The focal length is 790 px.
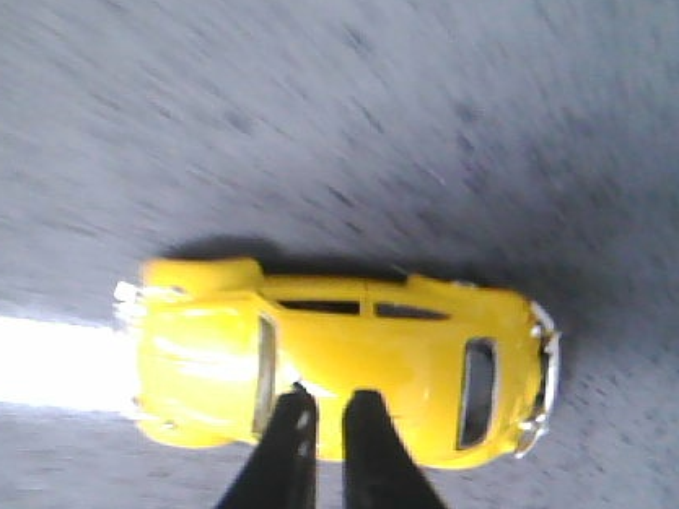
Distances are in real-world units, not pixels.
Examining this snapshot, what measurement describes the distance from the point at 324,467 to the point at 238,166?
0.14 m

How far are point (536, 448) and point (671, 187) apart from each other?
0.266 feet

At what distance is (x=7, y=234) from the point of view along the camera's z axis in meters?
0.22

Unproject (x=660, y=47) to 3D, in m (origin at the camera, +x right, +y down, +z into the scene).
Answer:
(0.087, -0.056, 0.217)

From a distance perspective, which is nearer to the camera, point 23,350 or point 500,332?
point 500,332

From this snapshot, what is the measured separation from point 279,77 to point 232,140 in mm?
22

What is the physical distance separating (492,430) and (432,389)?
1.9cm

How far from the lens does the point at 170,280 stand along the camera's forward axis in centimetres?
20.0

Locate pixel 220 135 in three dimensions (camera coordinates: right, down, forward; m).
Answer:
(-0.033, -0.033, 0.220)

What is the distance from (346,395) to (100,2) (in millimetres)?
126

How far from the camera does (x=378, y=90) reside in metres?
0.22

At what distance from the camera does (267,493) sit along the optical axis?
0.282 feet

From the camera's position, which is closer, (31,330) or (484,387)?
(484,387)

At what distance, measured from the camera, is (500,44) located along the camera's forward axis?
21.7cm

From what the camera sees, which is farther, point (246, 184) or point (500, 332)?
point (246, 184)

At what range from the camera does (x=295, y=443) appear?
0.323 feet

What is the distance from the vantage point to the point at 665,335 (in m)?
0.23

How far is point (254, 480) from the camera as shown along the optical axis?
0.293 ft

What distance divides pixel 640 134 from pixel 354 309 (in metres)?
0.09

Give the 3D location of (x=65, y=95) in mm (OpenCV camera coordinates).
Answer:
(-76, -44, 219)

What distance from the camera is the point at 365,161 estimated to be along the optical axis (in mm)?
221
